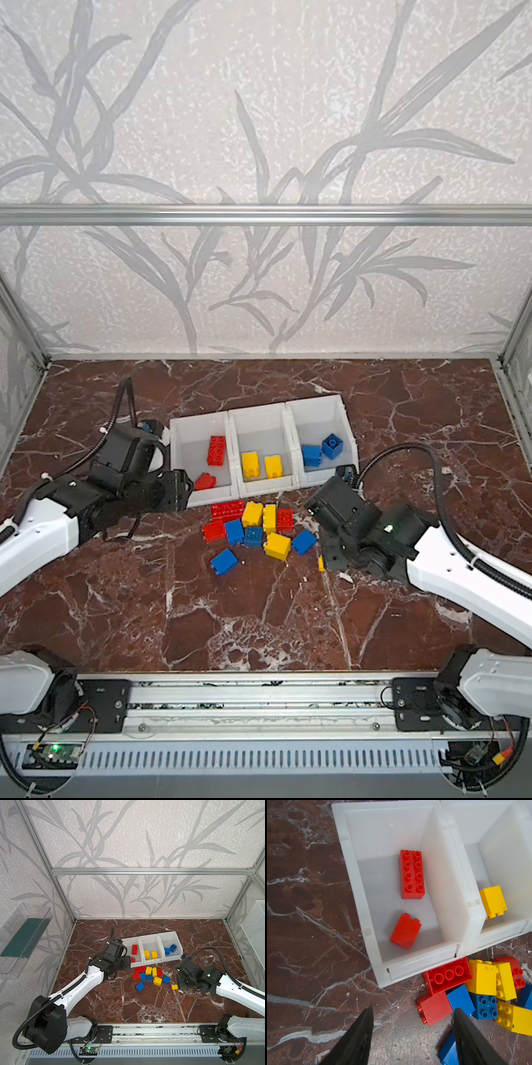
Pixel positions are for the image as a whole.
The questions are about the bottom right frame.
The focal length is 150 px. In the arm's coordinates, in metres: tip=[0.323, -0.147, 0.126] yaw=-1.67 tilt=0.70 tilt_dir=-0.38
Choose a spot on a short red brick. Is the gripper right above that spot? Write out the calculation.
Short red brick: at (405, 931)
Spot straight below the gripper: (392, 988)
Gap right in the image ≈ 0.014 m
Gap up in the image ≈ 0.073 m
Image right, in the arm's axes = (cos(yaw), sin(yaw)) = (cos(-1.67), sin(-1.67)) = (-0.099, -0.995)
Image up, in the arm's axes = (-sin(yaw), cos(yaw)) = (0.995, -0.099)
Move = gap right · image right + gap up · image up = 0.014 · (-0.099, -0.995) + 0.073 · (0.995, -0.099) = (0.071, -0.021) m
Goal = tip + move = (0.323, -0.147) + (0.071, -0.021) = (0.394, -0.168) m
Distance to move = √(0.071² + (-0.021)²) = 0.074 m
Lined up (within 0.02 m)? 0.074 ≥ 0.02, so no
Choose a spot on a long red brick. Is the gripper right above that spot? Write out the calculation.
Long red brick: at (412, 875)
Spot straight below the gripper: (392, 988)
Gap right in the image ≈ 0.022 m
Gap up in the image ≈ 0.150 m
Image right, in the arm's axes = (cos(yaw), sin(yaw)) = (cos(-1.67), sin(-1.67)) = (-0.099, -0.995)
Image up, in the arm's axes = (-sin(yaw), cos(yaw)) = (0.995, -0.099)
Move = gap right · image right + gap up · image up = 0.022 · (-0.099, -0.995) + 0.150 · (0.995, -0.099) = (0.147, -0.037) m
Goal = tip + move = (0.323, -0.147) + (0.147, -0.037) = (0.470, -0.184) m
Distance to move = √(0.147² + (-0.037)²) = 0.152 m
Lined up (within 0.02 m)? 0.152 ≥ 0.02, so no
